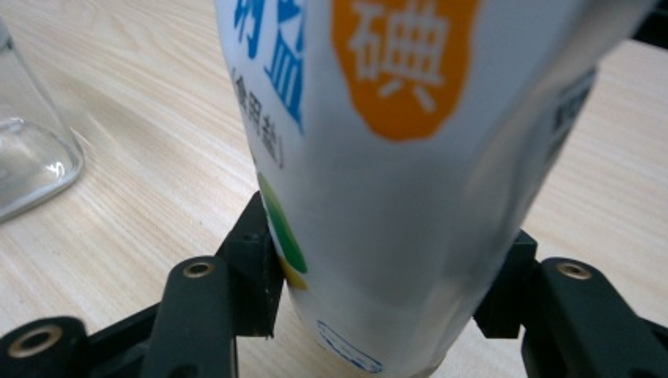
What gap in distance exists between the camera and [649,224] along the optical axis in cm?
18.9

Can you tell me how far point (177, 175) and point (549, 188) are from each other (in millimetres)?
211

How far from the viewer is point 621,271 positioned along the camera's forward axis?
16.7 cm

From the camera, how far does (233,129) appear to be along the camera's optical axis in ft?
0.683

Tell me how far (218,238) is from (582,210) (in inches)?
7.72

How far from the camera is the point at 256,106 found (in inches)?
2.03

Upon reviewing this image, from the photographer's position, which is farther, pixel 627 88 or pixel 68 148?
pixel 627 88

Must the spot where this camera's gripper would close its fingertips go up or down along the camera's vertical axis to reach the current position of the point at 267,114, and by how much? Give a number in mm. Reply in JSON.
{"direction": "up", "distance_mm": 17}

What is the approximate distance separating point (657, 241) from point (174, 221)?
24.9 cm

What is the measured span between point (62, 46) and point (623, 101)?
0.439 m

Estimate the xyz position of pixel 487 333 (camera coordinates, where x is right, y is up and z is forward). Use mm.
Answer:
(36, -34, 79)

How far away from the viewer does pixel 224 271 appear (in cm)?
6.9

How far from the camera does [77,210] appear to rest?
16.1cm

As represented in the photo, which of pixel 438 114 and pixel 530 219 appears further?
pixel 530 219

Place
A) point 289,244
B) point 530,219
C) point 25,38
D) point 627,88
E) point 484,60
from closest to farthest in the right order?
point 484,60, point 289,244, point 530,219, point 25,38, point 627,88

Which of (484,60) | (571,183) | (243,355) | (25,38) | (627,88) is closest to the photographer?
(484,60)

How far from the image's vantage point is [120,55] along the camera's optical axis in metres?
0.251

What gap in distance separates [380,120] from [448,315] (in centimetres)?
4.6

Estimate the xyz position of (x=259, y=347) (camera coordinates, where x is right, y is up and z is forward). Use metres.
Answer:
(-0.028, -0.060, 0.129)

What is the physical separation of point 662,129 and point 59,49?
45.0cm

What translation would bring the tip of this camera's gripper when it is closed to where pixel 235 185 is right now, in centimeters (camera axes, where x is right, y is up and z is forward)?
(-6.0, 0.8, 6.7)

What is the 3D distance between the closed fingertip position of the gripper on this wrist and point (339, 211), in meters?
0.061

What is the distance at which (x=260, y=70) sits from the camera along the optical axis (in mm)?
47

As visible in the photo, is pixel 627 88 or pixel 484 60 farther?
pixel 627 88

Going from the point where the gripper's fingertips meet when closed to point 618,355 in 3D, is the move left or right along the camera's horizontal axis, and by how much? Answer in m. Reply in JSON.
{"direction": "right", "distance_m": 0.032}

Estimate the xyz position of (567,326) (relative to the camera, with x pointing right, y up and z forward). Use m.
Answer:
(0.038, -0.023, 0.055)

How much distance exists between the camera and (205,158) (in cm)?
19.1
